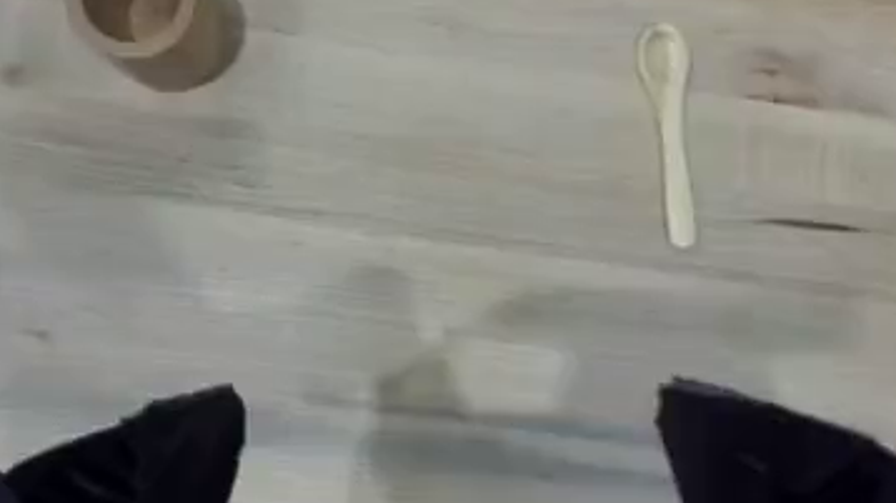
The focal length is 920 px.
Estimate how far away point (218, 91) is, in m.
0.46
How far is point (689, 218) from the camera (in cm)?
45.8
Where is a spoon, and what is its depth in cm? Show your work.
Pixel: (664, 48)
Opposite edges: (660, 23), (682, 247)
Apparent size = √((682 - 660)² + (247 - 23)²) = 225 px
Physical size ≈ 11.3 cm
Depth = focal length × physical size / apparent size = 920 × 11.3 / 225 = 46.2 cm
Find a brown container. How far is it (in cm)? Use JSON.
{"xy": [151, 11], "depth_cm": 43.8}
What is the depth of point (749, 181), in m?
0.46
